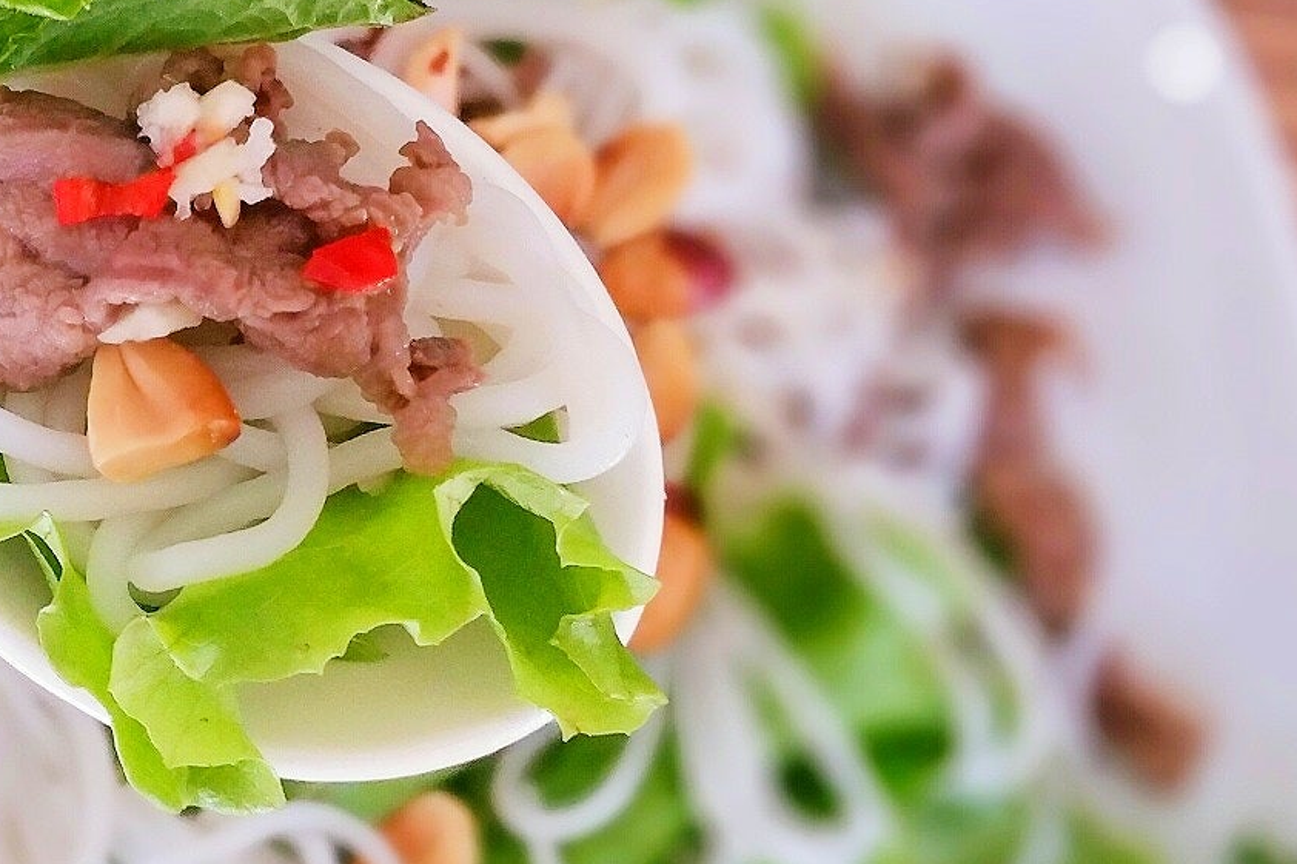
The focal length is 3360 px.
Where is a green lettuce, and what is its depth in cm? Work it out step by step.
Position in the image: (339, 612)
Edge pixels: (43, 646), (650, 587)
Size in the image = √((650 − 43)² + (646 − 587)²) = 610 px
Physical size ≈ 3.9 cm
Distance from the camera = focal length × physical size / size in the image = 3360 × 3.9 / 610 = 21.5 cm
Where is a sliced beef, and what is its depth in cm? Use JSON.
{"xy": [208, 267], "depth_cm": 21.5}
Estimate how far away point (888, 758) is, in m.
0.35
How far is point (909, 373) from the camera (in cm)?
36.7
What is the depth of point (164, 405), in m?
0.22
